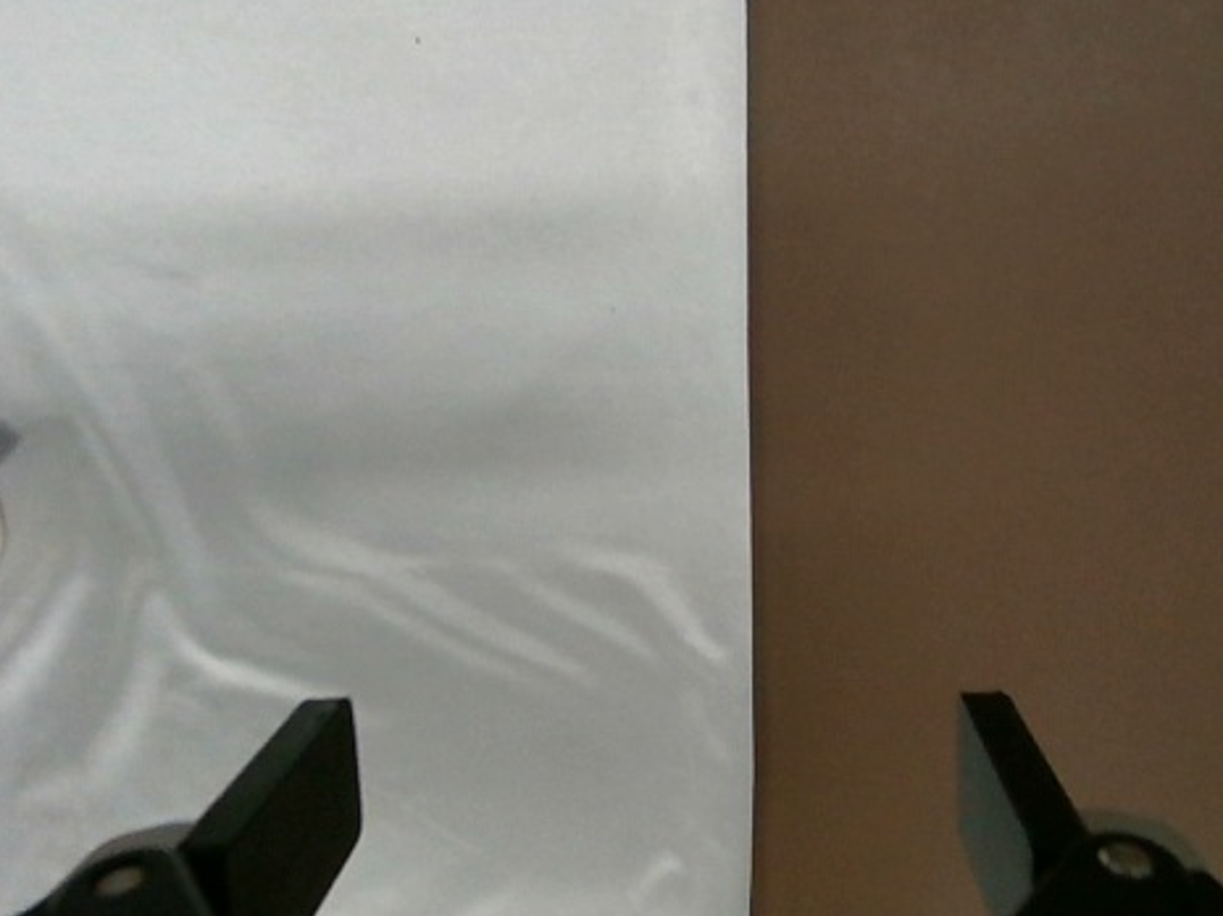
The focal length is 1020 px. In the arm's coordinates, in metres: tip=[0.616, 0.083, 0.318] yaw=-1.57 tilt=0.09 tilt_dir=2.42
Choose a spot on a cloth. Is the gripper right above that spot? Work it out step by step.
Cloth: at (314, 185)
Going straight down, the gripper lands at: (736, 339)
Gap right in the picture ≈ -0.197 m
Gap up in the picture ≈ 0.075 m
Picture right, in the arm's axes = (cos(yaw), sin(yaw)) = (cos(-1.57), sin(-1.57)) = (0.001, -1.000)
Picture up, in the arm's axes = (-sin(yaw), cos(yaw)) = (1.000, 0.001)
Move = gap right · picture right + gap up · picture up = -0.197 · (0.001, -1.000) + 0.075 · (1.000, 0.001) = (0.075, 0.197) m
Goal = tip + move = (0.616, 0.083) + (0.075, 0.197) = (0.691, 0.280) m
Distance to move = √(0.075² + 0.197²) = 0.211 m
Lined up (within 0.02 m)? 0.211 ≥ 0.02, so no
